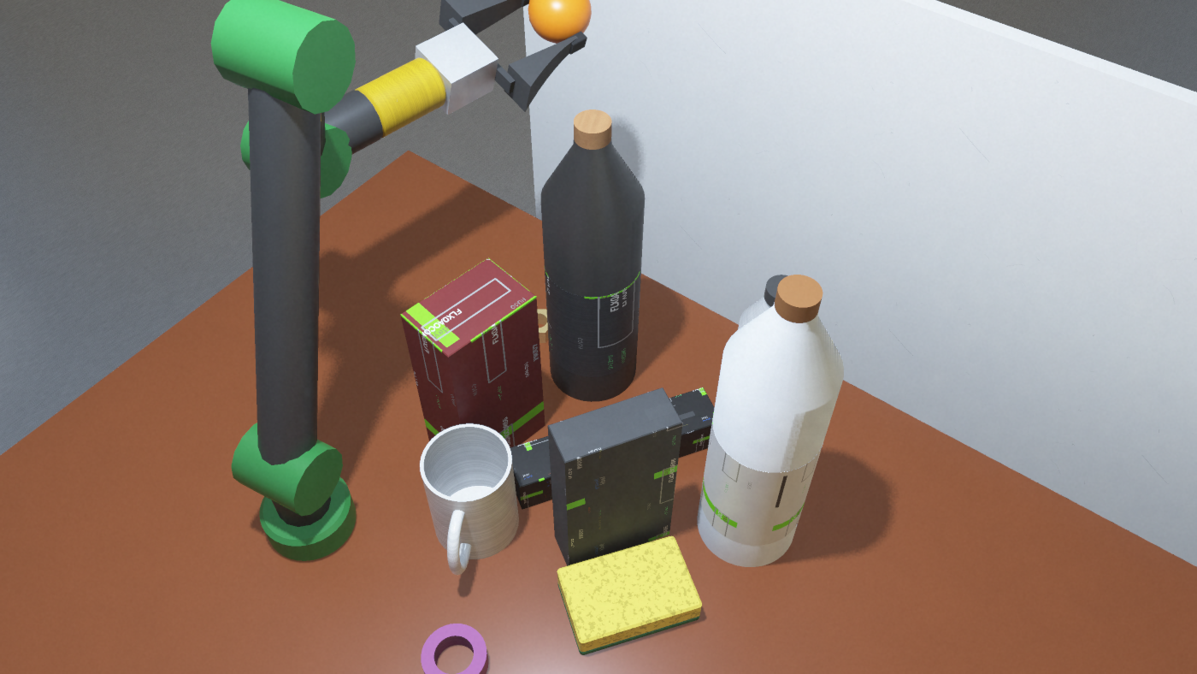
Q: Distance of the mug at (470, 475) from the lens? No need to be exact. Reply in plain English.
A: The mug at (470, 475) is at a depth of 905 millimeters.
Q: Could you estimate how far the spot at (504, 534) is from the camera? No need to be exact. Reply in plain English.
A: By my estimate, the spot at (504, 534) is 866 millimeters from the camera.
Q: Where along the depth axis is the spot at (616, 474), counting from the camera? No need to be exact. Reply in plain English.
A: Looking through the camera, the spot at (616, 474) is about 777 millimeters away.
Q: Checking: how far is the sponge at (628, 594) from my camera right now? No need to be exact. Reply in plain English.
A: By my estimate, the sponge at (628, 594) is 826 millimeters from the camera.
